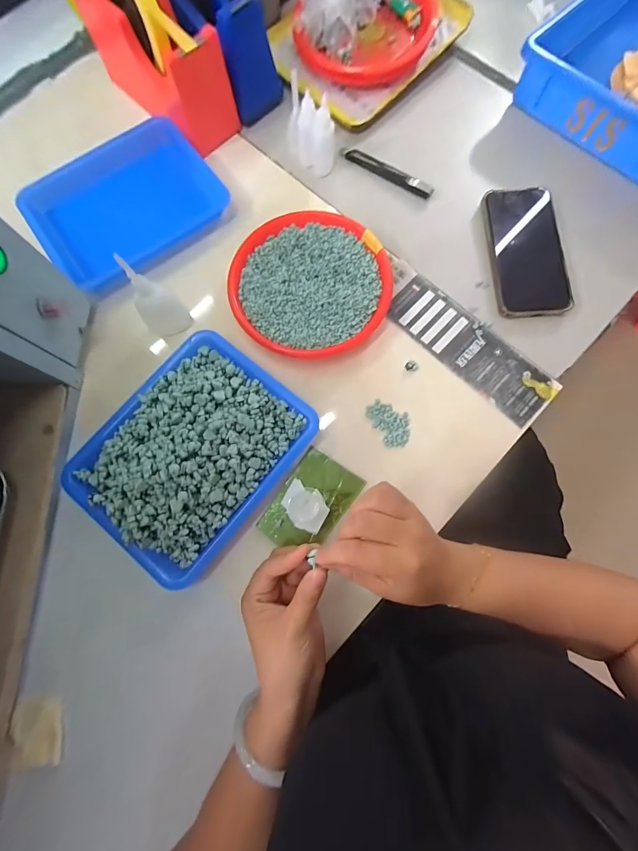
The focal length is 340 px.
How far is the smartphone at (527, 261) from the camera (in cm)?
40.6
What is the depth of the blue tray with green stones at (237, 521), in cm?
34.2
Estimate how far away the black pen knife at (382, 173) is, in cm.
43.5
